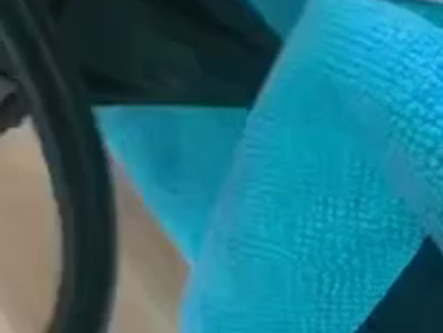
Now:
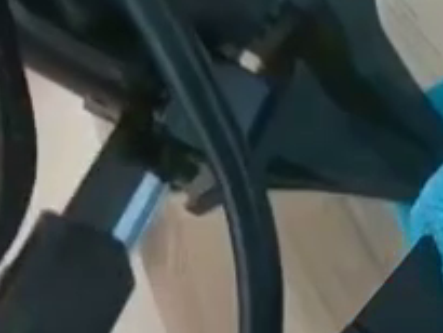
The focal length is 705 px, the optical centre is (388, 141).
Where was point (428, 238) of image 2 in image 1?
on the gripper
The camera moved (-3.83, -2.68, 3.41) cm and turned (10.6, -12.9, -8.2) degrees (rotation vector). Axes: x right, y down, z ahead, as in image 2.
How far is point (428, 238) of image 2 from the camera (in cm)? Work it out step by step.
Match in image 1: it moves with the camera, so can't triangulate
Depth by eye ≈ 10.0 cm
